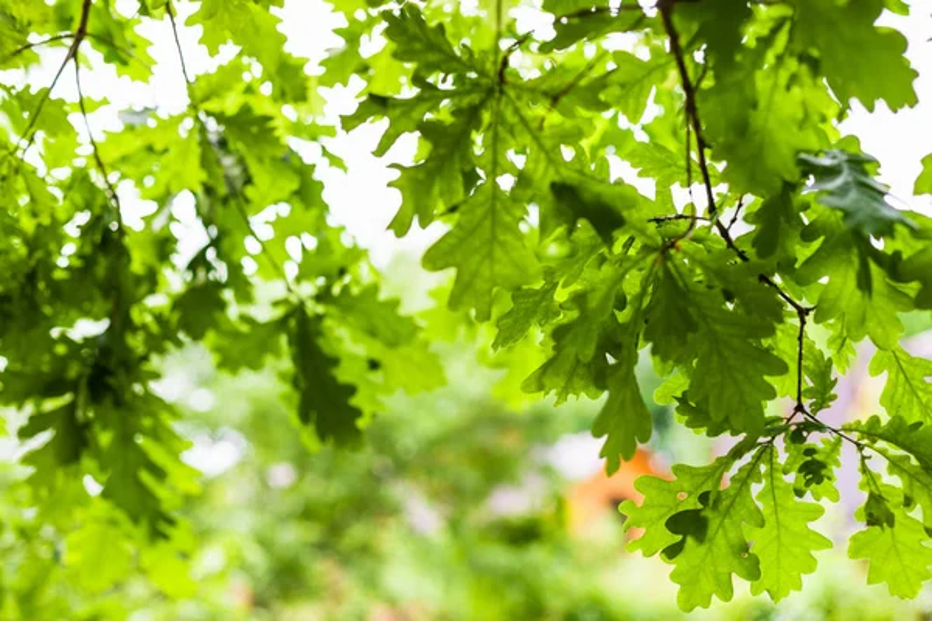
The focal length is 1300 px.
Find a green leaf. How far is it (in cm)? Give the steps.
Pixel: (718, 542)
Opposite edges: (685, 610), (761, 449)
Apparent size = sqrt((761 - 685)^2 + (610 - 449)^2) = 178 px
Real size ≈ 10.1 cm
Distance from the camera = focal length * real size / apparent size = 1300 * 10.1 / 178 = 73.8 cm
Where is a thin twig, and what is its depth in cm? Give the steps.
Pixel: (98, 154)
Opposite edges: (75, 53), (121, 236)
Apparent size = sqrt((121 - 75)^2 + (236 - 53)^2) = 189 px
Real size ≈ 13.7 cm
Distance from the camera = focal length * real size / apparent size = 1300 * 13.7 / 189 = 94.2 cm
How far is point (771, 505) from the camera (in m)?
0.75
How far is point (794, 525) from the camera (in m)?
0.75
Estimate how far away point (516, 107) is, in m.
0.68
